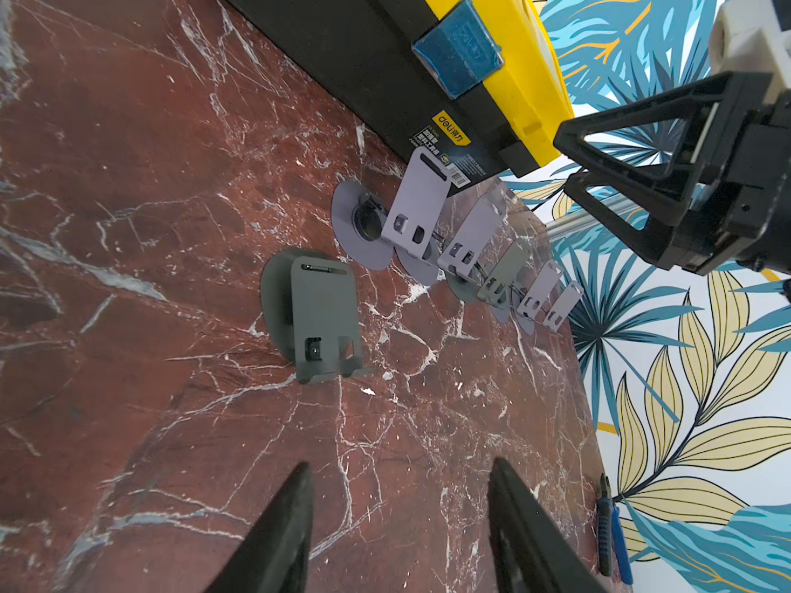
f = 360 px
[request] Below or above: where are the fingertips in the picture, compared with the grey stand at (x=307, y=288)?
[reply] In the picture, the fingertips are below the grey stand at (x=307, y=288).
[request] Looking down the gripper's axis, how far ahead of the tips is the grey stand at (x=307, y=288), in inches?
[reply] 6.2 inches or so.
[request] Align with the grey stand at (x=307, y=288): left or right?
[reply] Left.
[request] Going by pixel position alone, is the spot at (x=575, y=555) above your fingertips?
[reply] No.
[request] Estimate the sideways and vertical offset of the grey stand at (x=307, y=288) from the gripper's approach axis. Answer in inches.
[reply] Move the gripper 2.6 inches to the left and 1.5 inches down.
